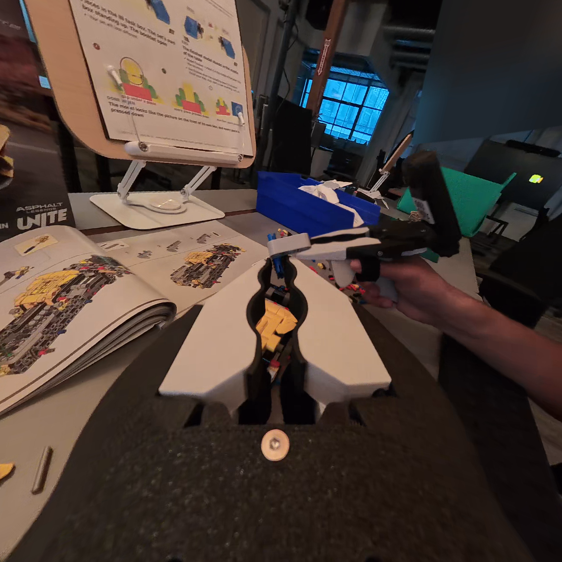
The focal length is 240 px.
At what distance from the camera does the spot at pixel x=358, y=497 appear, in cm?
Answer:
4.3
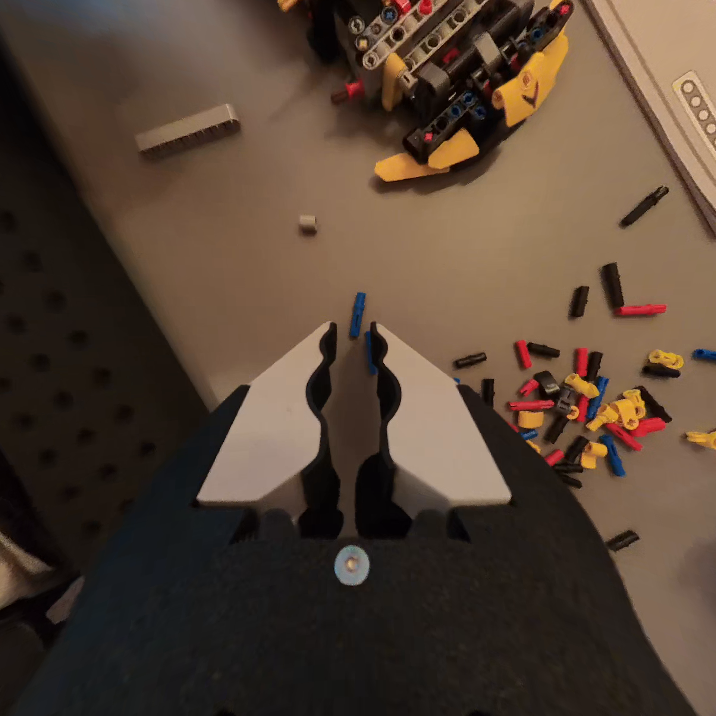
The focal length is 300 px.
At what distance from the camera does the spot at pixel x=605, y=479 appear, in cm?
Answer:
17.2
